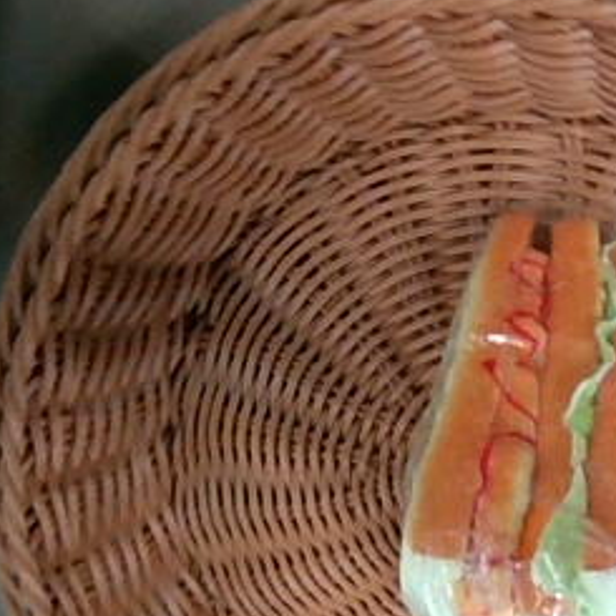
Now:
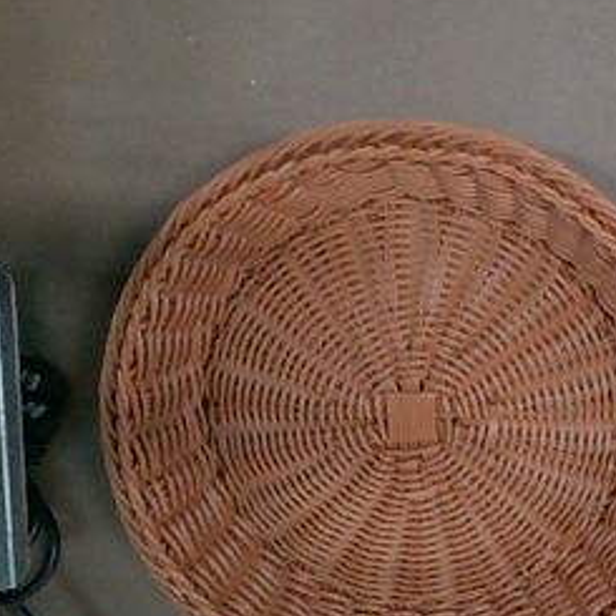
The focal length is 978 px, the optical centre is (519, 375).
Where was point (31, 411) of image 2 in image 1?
out of view
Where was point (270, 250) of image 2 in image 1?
[403, 126]
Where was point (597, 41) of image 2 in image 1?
out of view
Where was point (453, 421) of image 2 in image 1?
hidden
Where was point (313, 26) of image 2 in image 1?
out of view
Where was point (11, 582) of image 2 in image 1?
out of view
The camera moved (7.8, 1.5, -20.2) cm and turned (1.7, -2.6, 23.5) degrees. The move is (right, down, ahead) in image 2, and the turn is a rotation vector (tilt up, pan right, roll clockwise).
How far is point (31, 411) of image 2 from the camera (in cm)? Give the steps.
Same point in image 1: out of view, so can't triangulate
Estimated depth: about 48.8 cm
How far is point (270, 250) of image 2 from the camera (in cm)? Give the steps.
Same point in image 1: (403, 126)
Lens distortion: small
Corrected for the turn = (403, 126) rotated by (-1.7, 2.6, -23.5) degrees = (365, 214)
Disparity in x = 365 - 270 = 95 px
Pixels from centre = 365 - 519 = -154 px
Depth = (focal length * move right - pixels from centre * move ahead) / disparity = (978 * 7.8 - (-154) * (-20.2)) / 95 = (7628.4 - 3110.8) / 95 = 4517.6 / 95 = 47.6 cm
